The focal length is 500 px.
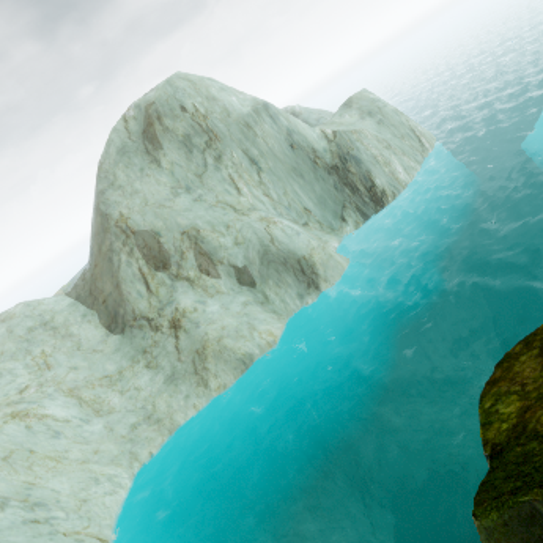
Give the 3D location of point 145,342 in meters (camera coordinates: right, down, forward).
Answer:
(-6.28, 3.63, 25.35)

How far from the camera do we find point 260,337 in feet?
77.8

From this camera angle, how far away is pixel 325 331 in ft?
79.4

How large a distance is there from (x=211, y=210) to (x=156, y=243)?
3554 mm

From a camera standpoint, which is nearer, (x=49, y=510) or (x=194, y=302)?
(x=49, y=510)

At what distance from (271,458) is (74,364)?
1134 centimetres

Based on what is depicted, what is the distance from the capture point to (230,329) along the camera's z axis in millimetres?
23905

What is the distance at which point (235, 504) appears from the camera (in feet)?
64.9

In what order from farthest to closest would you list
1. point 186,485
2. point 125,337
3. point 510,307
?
point 510,307
point 125,337
point 186,485

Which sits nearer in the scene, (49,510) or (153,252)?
(49,510)

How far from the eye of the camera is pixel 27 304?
28.6 metres

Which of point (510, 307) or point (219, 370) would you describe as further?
point (510, 307)

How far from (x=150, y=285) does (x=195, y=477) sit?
1043 cm

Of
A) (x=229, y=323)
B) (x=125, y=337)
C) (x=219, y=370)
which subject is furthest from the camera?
(x=125, y=337)

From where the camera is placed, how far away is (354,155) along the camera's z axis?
32887 millimetres

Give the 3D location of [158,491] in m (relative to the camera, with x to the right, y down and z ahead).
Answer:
(-4.55, 8.92, 19.84)

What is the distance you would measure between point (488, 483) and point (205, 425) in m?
18.4

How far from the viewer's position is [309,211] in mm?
31773

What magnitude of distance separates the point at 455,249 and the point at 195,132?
17890 millimetres

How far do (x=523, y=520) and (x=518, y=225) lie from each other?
35401 mm

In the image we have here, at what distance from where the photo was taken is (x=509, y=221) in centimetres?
3581

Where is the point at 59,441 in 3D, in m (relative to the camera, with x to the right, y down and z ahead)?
(-8.74, 7.07, 20.67)

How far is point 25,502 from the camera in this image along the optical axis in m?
17.4
